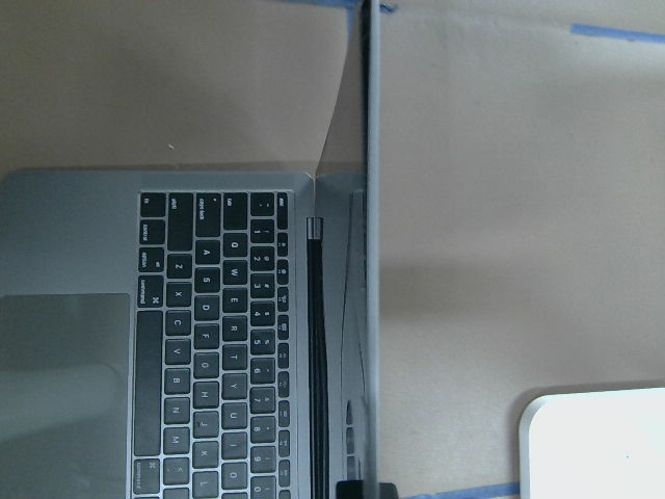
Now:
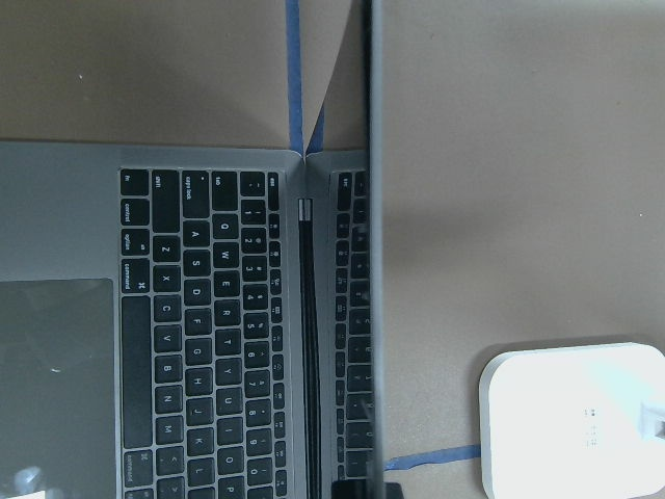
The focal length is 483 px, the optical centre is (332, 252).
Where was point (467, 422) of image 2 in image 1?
[506, 461]
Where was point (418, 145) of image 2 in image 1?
[460, 199]
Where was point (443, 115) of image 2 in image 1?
[483, 172]
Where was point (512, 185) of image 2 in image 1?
[548, 236]
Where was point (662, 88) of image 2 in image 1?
out of view
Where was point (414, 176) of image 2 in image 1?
[456, 228]
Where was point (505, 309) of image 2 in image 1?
[542, 353]
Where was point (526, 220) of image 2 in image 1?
[561, 269]
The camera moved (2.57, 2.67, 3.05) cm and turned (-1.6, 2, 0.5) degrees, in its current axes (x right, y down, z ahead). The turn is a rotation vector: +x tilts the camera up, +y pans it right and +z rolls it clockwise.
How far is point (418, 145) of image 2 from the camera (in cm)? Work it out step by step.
Match in image 1: (460, 199)
Lens distortion: small
Without the rotation = (460, 199) rotated by (1.6, -2, -0.5) degrees = (442, 185)
Parallax in y = 185 - 145 = 40 px
Pixels from centre = 185 - 252 = -67 px
Depth = (focal length * move down - pixels from centre * move ahead) / parallax = (483 * 2.67 - (-67) * 3.05) / 40 = (1289.61 - (-204.35)) / 40 = 1493.96 / 40 = 37.3 cm
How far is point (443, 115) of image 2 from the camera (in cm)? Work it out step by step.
Match in image 1: (483, 172)
Lens distortion: small
Without the rotation = (483, 172) rotated by (1.6, -2, -0.5) degrees = (465, 158)
Parallax in y = 158 - 115 = 43 px
Pixels from centre = 158 - 252 = -94 px
Depth = (focal length * move down - pixels from centre * move ahead) / parallax = (483 * 2.67 - (-94) * 3.05) / 43 = (1289.61 - (-286.7)) / 43 = 1576.31 / 43 = 36.7 cm
